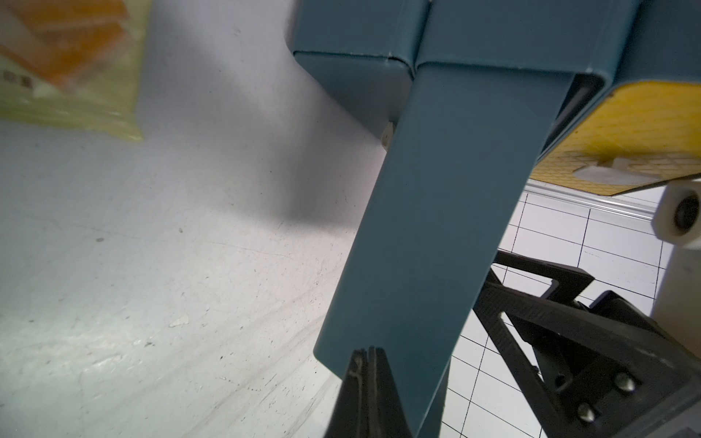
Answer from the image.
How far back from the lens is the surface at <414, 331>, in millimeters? 108 millimeters
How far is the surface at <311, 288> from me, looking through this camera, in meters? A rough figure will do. 0.25 meters
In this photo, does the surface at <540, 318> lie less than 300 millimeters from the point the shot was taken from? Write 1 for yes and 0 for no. 1
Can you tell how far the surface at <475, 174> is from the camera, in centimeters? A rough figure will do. 10 centimeters
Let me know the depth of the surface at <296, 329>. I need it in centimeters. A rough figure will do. 25 centimeters
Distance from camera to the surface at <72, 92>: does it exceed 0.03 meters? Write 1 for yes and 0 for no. 1
